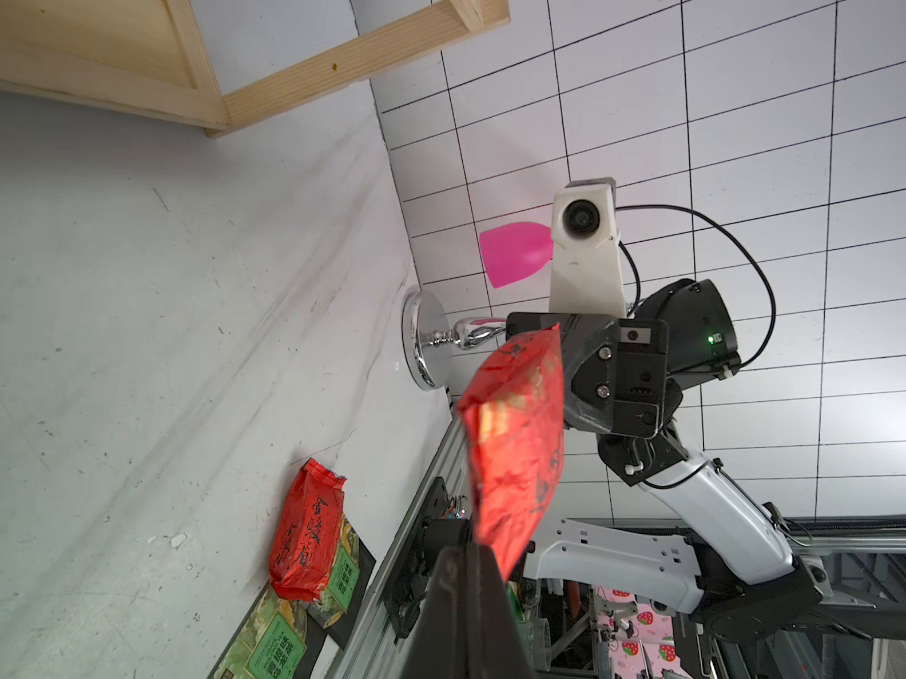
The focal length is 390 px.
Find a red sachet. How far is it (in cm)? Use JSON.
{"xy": [307, 536], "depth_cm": 30.3}
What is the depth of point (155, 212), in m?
0.243
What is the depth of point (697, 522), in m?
0.356
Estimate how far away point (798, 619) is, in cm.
39.0
